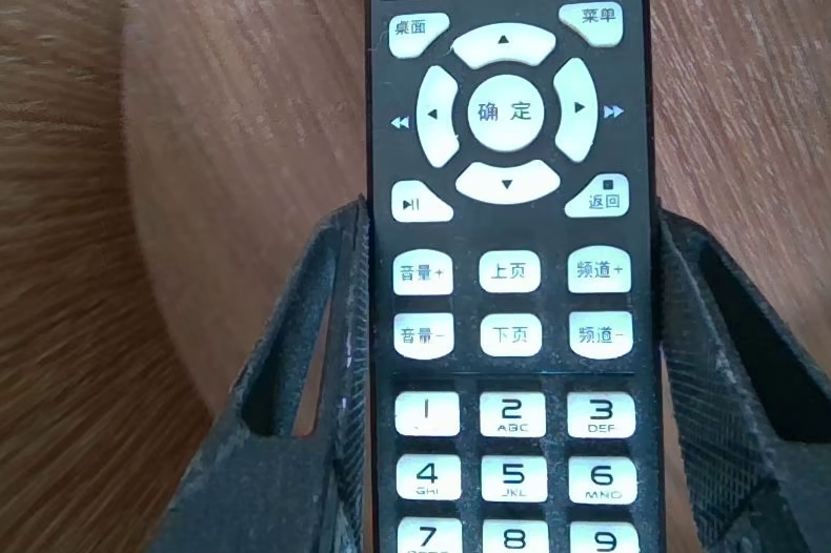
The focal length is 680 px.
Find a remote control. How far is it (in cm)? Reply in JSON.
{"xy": [509, 124], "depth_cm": 10.9}
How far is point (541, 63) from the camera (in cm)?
10.8
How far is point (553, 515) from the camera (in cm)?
10.6
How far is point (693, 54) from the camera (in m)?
0.192
